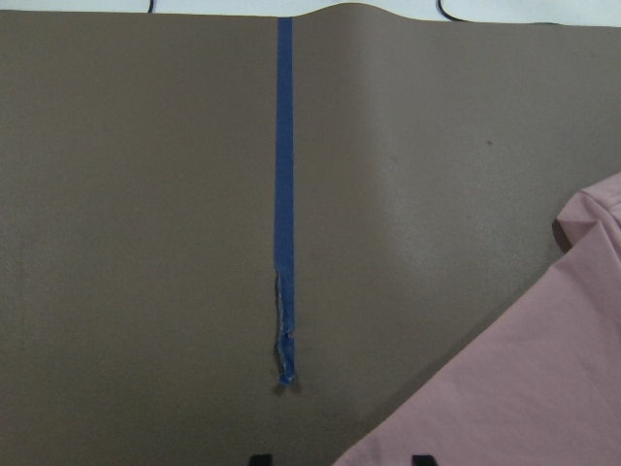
Please tell me the depth of pixel (411, 211) as seen from the camera. Measure in centimetres. Tell me briefly.
Estimated at 23.9 centimeters.
Is it pixel (179, 400) or pixel (245, 122) that's farther from the camera? Tell me briefly.
I'd go with pixel (245, 122).
How far from the camera would you say pixel (127, 50) is? Measure in centimetres. Tell me briefly.
It's roughly 29.5 centimeters from the lens.
Does pixel (524, 403) appear deeper in the image than pixel (154, 191)? (Y/N)
N
How far away does pixel (96, 429) sit from the point where this was shot? Measure in centimetres. Tell me briefly.
17.8 centimeters, roughly.
how far apart pixel (524, 403) and pixel (96, 429)
Measure in centimetres. Tell me briefly.
I'd say 17.5 centimeters.
Straight-line distance, pixel (127, 50) to pixel (154, 191)? Measure in centimetres. Tell me briefly.
Estimated: 11.9 centimeters.
